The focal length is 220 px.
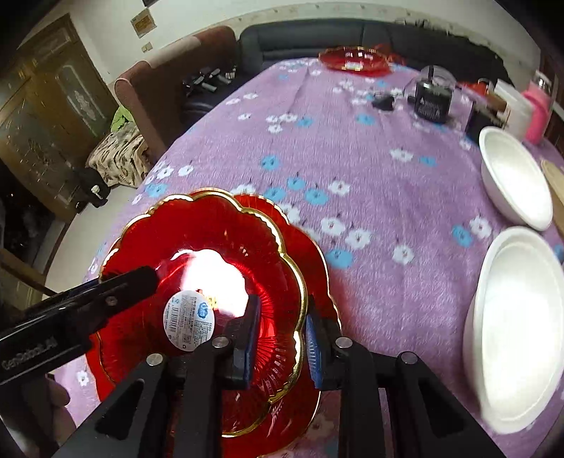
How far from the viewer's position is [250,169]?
238mm

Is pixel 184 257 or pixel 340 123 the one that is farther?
pixel 340 123

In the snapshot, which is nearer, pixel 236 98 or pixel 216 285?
pixel 216 285

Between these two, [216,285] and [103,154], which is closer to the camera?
[216,285]

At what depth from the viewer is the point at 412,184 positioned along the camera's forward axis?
190mm

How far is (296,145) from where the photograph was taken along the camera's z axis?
0.817 feet

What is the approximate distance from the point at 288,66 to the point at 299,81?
12.6 centimetres

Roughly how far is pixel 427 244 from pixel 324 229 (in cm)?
9.3

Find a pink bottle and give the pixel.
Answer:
[537,109]

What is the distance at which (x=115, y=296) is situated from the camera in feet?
0.27

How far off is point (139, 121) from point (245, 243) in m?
1.30

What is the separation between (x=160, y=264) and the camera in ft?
0.49

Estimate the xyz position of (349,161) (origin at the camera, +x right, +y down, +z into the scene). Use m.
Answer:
(0.073, -0.074, 0.221)

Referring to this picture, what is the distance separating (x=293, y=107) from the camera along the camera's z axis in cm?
30.4

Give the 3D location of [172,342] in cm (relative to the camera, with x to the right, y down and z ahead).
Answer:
(-7.5, 7.7, 12.1)

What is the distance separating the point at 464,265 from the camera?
137 mm

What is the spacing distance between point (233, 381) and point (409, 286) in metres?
0.14

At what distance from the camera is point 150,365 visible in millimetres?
54
